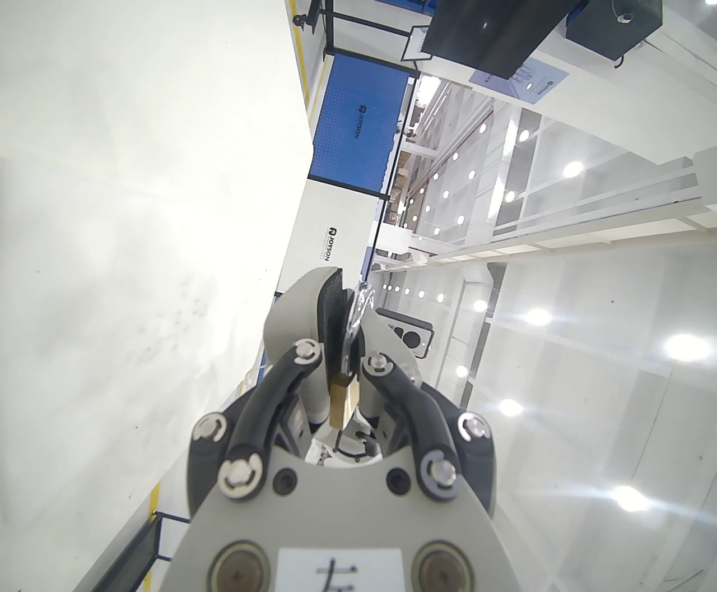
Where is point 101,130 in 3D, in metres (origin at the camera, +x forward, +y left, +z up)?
(0.127, 0.127, 0.085)

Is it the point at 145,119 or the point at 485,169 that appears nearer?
the point at 145,119

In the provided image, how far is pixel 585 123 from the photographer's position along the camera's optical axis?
2969 millimetres

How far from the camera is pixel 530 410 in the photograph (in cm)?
692.1

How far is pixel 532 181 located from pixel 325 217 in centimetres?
702.3

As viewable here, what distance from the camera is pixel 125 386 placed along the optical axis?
20.6 centimetres

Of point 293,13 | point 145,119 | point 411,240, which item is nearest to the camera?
point 145,119

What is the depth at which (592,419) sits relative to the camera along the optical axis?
5.538 meters

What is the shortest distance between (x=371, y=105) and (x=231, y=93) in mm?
3396

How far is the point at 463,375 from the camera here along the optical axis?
30.408ft

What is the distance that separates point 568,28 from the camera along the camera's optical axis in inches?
80.72

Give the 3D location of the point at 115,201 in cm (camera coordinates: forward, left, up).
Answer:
(15.1, 13.8, 5.6)

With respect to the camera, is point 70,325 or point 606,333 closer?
point 70,325

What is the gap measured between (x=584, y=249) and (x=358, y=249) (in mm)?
6385

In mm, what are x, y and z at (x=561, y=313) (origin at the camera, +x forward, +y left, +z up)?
(6576, -5401, -417)

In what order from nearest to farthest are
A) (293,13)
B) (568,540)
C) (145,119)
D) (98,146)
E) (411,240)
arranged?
(98,146) < (145,119) < (293,13) < (568,540) < (411,240)

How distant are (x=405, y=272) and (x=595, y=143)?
6648 mm

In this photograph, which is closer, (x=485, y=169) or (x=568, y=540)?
(x=568, y=540)

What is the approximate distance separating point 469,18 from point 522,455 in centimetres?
890.2

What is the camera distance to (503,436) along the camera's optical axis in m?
7.517

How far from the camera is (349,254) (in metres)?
3.181

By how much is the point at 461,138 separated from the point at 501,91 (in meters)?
7.227

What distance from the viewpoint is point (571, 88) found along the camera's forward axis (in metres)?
2.577
